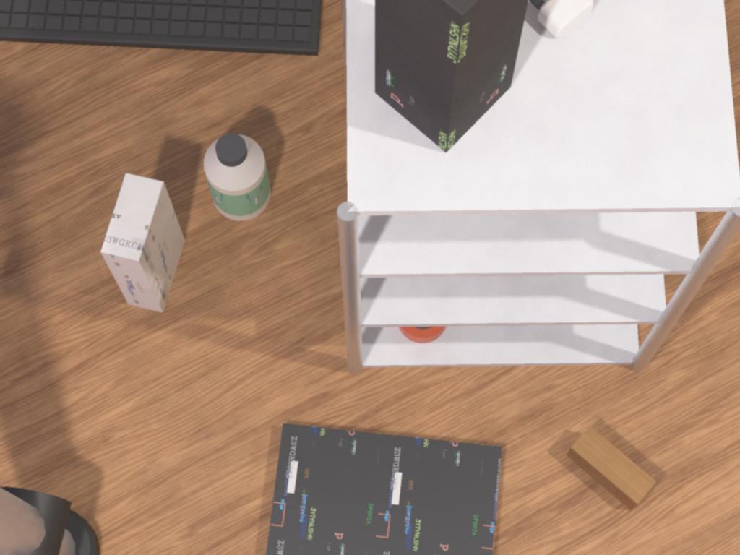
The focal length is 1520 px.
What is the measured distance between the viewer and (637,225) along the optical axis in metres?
1.248

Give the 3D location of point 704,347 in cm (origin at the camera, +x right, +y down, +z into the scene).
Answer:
(33.8, 7.0, 153.2)

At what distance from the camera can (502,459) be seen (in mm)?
1498

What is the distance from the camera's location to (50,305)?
1.547 meters

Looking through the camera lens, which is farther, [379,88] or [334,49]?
[334,49]

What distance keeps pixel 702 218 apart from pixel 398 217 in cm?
45.5

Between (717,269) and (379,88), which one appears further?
(717,269)

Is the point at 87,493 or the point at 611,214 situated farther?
the point at 87,493

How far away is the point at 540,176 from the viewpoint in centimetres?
110.3

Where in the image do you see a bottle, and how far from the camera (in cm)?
[237,176], 148.3 cm

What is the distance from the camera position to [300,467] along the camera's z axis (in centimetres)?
147.6

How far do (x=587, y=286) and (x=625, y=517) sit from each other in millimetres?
248

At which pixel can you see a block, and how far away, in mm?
(611, 467), 1455 mm

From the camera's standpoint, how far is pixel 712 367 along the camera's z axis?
1.526 m

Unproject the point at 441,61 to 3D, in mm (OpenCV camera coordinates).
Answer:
(46, -139, 982)

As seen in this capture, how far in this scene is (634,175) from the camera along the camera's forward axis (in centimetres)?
110.3

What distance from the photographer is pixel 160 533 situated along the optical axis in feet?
4.844

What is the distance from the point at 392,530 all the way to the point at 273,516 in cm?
11.5

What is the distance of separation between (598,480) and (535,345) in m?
0.148
